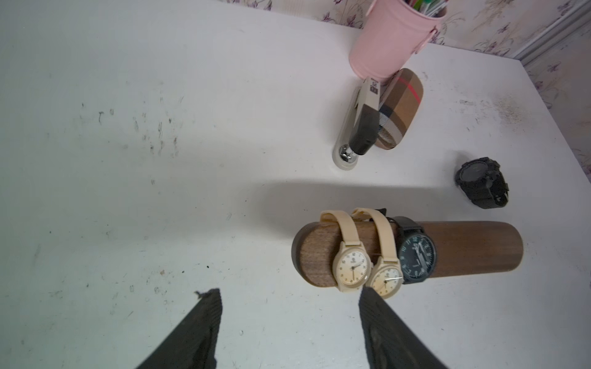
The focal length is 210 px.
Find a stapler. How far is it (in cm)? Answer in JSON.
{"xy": [358, 136], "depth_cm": 25.4}
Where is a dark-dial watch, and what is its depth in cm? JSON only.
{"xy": [415, 245], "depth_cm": 18.2}
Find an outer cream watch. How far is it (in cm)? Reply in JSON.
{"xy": [351, 264], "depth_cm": 16.4}
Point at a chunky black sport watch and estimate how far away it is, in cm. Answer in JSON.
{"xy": [479, 178], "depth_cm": 31.0}
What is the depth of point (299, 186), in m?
0.276
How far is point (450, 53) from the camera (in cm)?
47.8
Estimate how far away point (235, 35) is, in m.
0.336
